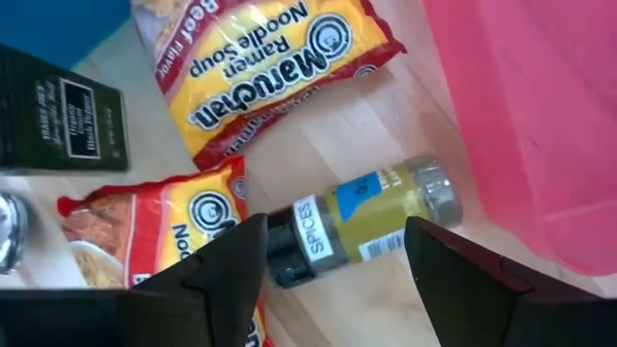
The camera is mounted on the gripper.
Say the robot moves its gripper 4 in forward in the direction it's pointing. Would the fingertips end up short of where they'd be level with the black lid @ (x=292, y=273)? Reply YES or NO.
NO.
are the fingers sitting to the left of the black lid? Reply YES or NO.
NO.
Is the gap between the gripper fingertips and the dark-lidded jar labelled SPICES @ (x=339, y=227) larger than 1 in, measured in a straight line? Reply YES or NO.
YES.
